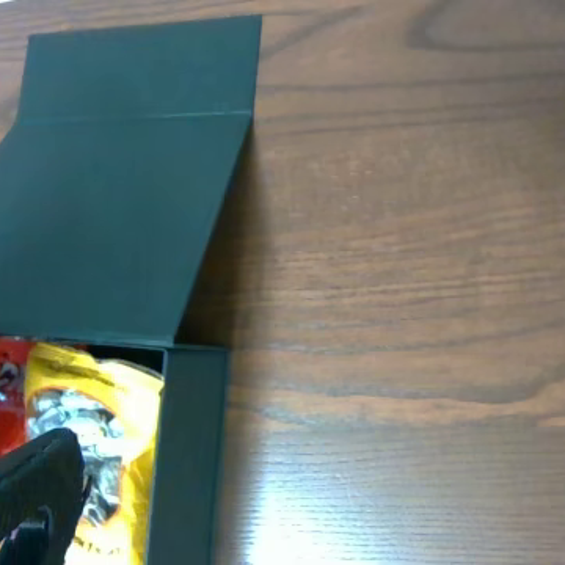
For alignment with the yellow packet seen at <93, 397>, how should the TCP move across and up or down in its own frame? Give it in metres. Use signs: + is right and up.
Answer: -0.127, -0.106
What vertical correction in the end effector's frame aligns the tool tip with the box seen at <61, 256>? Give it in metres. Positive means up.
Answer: -0.044
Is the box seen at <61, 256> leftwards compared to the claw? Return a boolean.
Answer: True
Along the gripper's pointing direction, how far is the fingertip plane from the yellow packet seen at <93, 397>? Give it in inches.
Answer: 6.2
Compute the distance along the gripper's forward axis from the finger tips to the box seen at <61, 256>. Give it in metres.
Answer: 0.214
